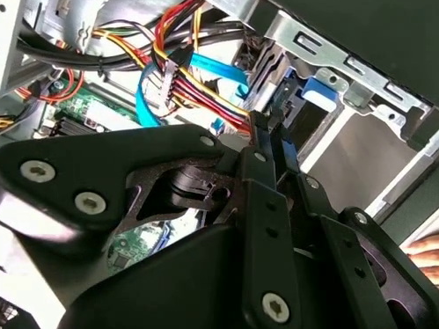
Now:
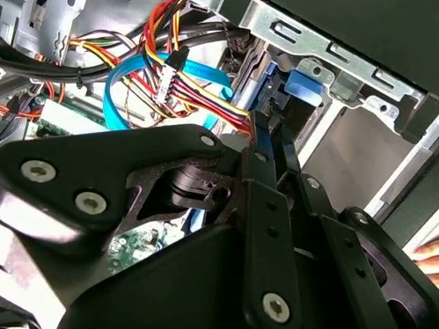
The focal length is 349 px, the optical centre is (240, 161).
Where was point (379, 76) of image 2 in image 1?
[390, 89]
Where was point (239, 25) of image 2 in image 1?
[265, 35]
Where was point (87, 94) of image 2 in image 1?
[104, 80]
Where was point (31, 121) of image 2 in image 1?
[49, 104]
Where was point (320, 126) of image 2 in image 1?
[332, 128]
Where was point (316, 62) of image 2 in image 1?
[333, 71]
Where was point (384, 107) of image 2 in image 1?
[393, 116]
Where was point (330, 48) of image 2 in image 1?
[347, 61]
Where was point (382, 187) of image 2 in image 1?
[385, 189]
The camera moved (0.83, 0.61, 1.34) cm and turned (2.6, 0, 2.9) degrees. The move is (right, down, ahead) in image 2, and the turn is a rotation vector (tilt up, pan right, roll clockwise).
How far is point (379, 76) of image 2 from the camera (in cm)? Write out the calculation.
Same point in image 1: (390, 89)
Lens distortion: small
Without the rotation = (390, 89) rotated by (-2.6, 0, -2.9) degrees = (385, 98)
Disparity in y = 98 - 76 = 22 px
Pixels from centre = 98 - 161 = -63 px
Depth = (focal length · move down - pixels from centre · move ahead) / disparity = (349 · 0.61 - (-63) · 1.34) / 22 = (212.89 - (-84.42)) / 22 = 297.31 / 22 = 13.5 cm
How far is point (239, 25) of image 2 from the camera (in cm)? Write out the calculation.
Same point in image 1: (265, 35)
Lens distortion: small
Without the rotation = (265, 35) rotated by (-2.6, 0, -2.9) degrees = (259, 52)
Disparity in y = 52 - 25 = 27 px
Pixels from centre = 52 - 161 = -109 px
Depth = (focal length · move down - pixels from centre · move ahead) / disparity = (349 · 0.61 - (-109) · 1.34) / 27 = (212.89 - (-146.06)) / 27 = 358.95 / 27 = 13.3 cm
